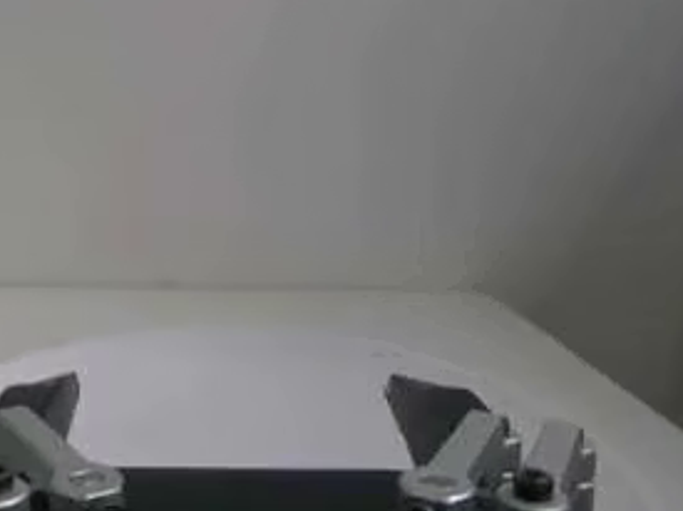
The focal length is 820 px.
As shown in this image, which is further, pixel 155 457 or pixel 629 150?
pixel 629 150

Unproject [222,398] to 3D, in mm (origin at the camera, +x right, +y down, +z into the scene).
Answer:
(-67, 78, 450)

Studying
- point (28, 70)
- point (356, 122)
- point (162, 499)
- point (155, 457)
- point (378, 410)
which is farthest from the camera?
point (356, 122)

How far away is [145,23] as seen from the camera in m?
0.617

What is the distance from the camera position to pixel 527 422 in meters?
0.417

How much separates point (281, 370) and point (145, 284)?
24.9 centimetres

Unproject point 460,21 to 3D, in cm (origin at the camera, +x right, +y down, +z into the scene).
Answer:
(9.6, -19.4, 68.5)

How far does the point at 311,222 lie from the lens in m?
0.701

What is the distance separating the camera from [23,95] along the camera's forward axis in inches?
23.89

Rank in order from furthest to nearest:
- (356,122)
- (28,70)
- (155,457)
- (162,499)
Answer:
(356,122) → (28,70) → (155,457) → (162,499)

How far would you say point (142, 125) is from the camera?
639 millimetres

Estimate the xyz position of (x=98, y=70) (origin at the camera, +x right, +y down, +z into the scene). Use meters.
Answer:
(-0.193, -0.147, 0.617)

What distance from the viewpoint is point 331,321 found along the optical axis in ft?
2.088

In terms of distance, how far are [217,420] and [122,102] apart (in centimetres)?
30.5

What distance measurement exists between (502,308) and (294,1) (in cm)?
30.7

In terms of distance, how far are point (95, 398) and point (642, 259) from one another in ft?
1.811

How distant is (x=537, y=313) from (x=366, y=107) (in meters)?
0.252

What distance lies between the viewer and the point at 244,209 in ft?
2.238

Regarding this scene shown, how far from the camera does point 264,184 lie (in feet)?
2.232

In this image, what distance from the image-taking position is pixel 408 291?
74.0 centimetres

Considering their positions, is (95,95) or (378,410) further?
(95,95)

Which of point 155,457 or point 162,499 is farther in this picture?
point 155,457

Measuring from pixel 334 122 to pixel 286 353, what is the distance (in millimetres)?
263
